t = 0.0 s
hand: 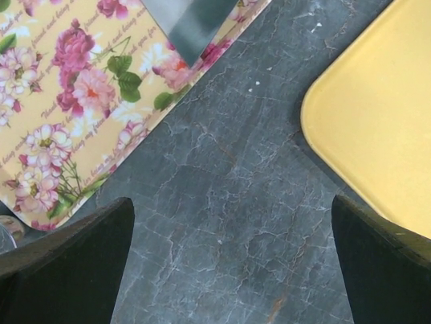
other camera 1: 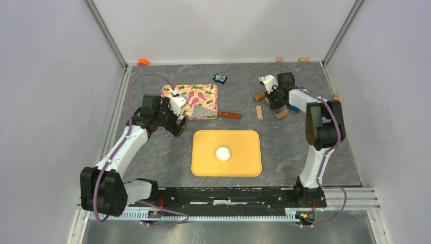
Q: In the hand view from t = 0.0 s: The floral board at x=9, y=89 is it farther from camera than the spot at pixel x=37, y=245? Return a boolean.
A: true
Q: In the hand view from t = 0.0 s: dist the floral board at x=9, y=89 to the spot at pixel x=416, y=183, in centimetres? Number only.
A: 31.1
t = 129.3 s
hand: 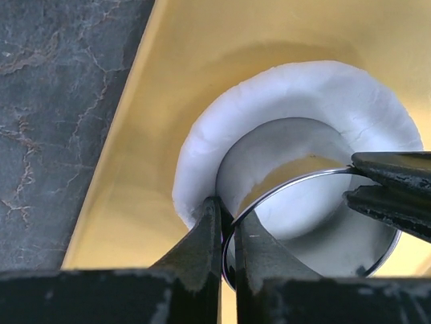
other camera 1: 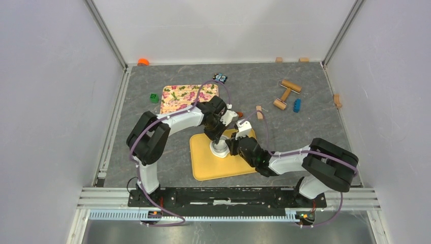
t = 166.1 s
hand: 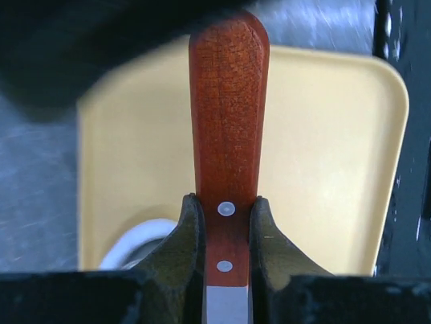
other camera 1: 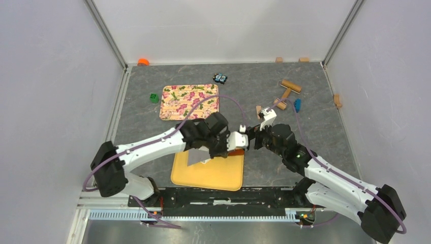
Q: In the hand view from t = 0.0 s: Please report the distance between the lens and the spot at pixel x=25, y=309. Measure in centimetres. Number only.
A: 7.5
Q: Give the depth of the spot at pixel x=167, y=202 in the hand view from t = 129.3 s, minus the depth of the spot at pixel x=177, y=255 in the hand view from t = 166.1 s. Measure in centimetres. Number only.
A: 6.9
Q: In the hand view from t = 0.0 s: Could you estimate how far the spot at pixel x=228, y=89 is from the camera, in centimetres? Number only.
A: 25.6
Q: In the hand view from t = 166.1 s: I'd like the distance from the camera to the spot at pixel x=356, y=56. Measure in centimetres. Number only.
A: 23.0
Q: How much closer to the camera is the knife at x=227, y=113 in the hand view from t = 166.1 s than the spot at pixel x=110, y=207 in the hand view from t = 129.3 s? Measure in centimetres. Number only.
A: 3.9
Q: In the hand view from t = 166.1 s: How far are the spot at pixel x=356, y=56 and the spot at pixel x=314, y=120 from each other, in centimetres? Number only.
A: 5.1
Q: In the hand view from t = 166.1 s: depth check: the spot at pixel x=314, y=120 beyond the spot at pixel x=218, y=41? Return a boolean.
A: true
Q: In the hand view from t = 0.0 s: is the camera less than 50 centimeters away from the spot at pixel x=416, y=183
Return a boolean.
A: true
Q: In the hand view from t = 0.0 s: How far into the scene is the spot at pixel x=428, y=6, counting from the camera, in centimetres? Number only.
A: 23.5
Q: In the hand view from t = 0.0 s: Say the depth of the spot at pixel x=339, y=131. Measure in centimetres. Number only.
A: 24.5
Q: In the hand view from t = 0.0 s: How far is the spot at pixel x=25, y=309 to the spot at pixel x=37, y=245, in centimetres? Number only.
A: 2.4
